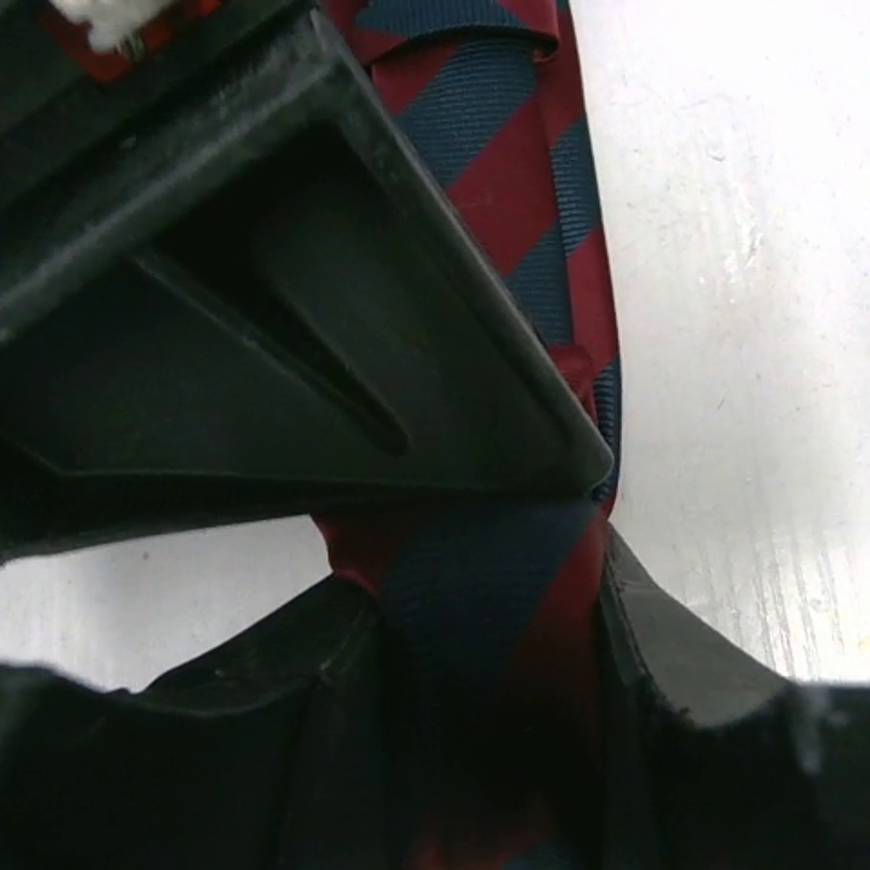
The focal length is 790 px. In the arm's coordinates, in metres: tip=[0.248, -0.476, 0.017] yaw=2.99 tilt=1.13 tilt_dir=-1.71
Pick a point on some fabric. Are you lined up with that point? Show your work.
Fabric: at (481, 570)
Where the gripper would land, going straight down: (510, 533)
Error right in the image: about -0.002 m
Error up in the image: about -0.009 m
Image right, in the arm's axes = (cos(yaw), sin(yaw)) = (cos(2.99), sin(2.99)) = (-0.989, 0.151)
Image up, in the arm's axes = (-sin(yaw), cos(yaw)) = (-0.151, -0.989)
Move = error right * image right + error up * image up = -0.002 * (-0.989, 0.151) + (-0.009) * (-0.151, -0.989) = (0.003, 0.009) m
New position = tip + move = (0.248, -0.476) + (0.003, 0.009) = (0.251, -0.467) m
Length of the move = sqrt(0.003^2 + 0.009^2) = 0.009 m
Lined up (within 0.02 m)? 0.009 < 0.02, so yes
